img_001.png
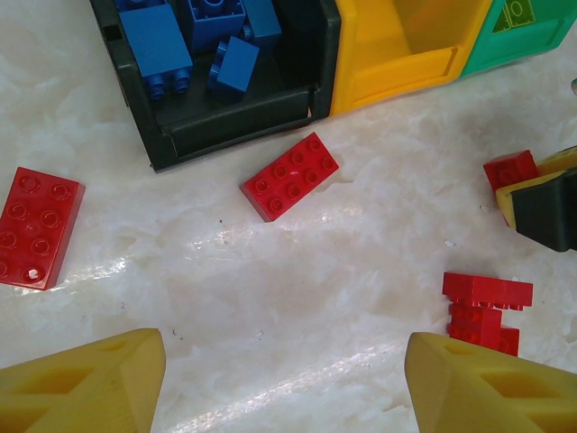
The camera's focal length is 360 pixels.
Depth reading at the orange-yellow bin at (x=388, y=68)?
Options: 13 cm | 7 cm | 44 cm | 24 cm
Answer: 24 cm
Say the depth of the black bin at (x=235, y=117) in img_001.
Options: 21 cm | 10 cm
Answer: 21 cm
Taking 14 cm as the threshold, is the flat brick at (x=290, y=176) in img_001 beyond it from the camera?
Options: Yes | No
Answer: Yes
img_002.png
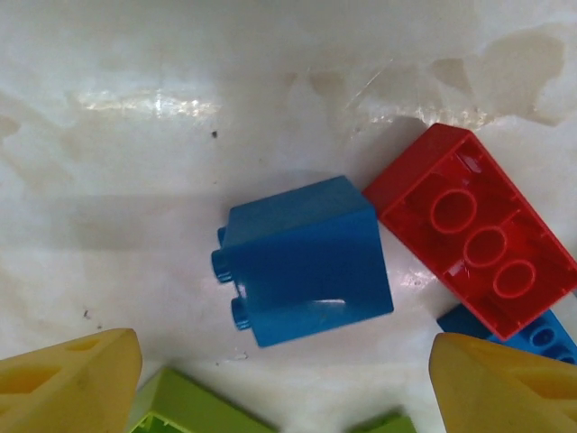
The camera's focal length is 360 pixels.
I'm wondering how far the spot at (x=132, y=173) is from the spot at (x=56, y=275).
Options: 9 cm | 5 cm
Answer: 5 cm
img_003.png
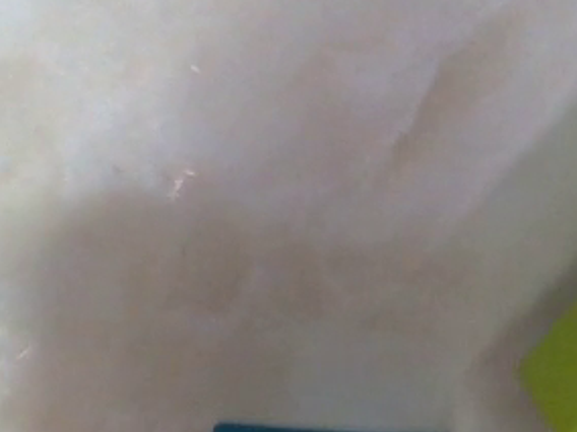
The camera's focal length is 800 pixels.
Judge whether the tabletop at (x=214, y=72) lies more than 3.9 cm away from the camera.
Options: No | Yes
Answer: Yes
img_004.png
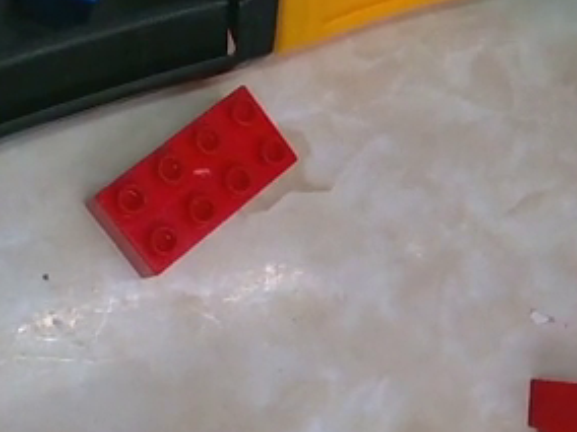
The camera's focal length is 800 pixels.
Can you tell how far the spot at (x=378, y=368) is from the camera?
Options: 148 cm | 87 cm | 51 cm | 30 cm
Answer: 30 cm
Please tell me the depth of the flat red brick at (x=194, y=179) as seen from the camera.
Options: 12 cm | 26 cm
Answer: 26 cm
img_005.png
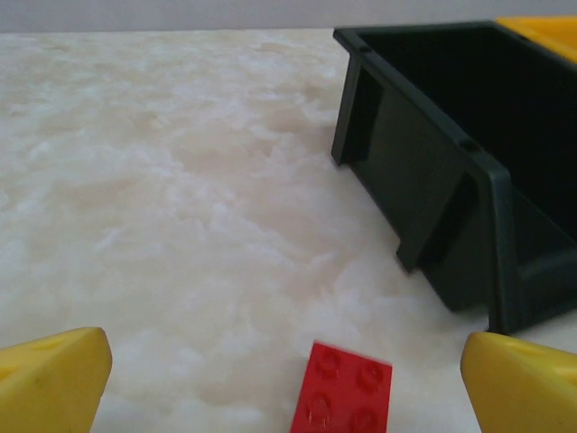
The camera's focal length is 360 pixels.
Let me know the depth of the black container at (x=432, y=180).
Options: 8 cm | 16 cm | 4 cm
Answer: 16 cm
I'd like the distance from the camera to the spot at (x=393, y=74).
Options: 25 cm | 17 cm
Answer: 17 cm
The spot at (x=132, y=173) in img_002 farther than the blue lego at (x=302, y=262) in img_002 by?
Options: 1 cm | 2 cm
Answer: 2 cm
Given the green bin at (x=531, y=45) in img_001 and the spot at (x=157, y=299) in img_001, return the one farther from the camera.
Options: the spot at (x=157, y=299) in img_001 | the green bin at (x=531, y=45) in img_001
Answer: the green bin at (x=531, y=45) in img_001
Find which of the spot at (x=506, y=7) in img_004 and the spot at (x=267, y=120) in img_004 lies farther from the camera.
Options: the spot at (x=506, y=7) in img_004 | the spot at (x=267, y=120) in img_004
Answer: the spot at (x=506, y=7) in img_004
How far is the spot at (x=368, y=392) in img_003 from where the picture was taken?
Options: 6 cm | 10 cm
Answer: 10 cm
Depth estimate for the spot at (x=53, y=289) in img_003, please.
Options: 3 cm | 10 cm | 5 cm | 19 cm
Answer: 10 cm
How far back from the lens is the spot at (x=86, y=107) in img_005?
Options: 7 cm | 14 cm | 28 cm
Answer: 28 cm
